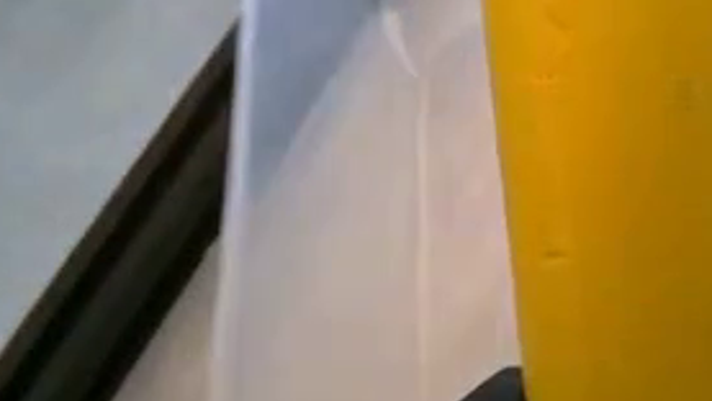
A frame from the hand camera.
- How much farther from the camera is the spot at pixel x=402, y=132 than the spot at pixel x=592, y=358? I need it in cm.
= 14.2
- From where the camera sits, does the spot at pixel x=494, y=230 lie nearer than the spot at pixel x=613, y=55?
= No
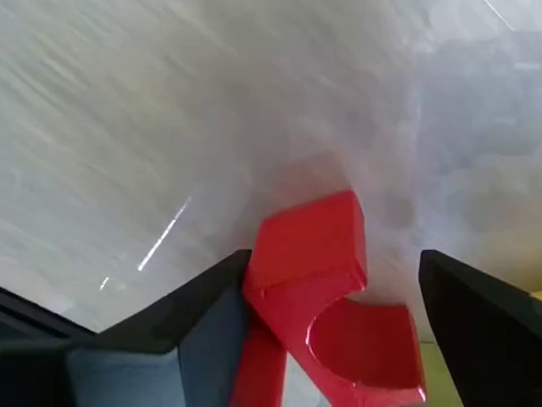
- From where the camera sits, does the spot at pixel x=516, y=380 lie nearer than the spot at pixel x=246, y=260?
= Yes
